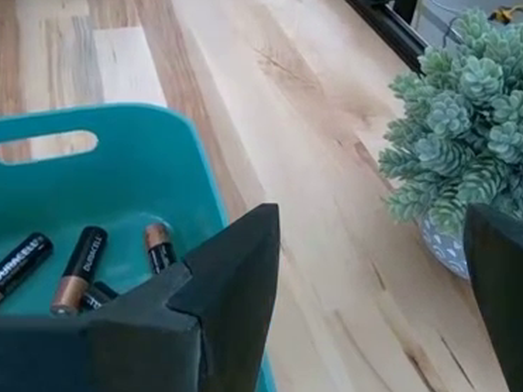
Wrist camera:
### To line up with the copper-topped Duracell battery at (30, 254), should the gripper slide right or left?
Left

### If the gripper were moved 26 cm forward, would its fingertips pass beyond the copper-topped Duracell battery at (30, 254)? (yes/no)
Yes

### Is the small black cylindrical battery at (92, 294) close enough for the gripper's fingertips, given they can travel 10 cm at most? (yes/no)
No

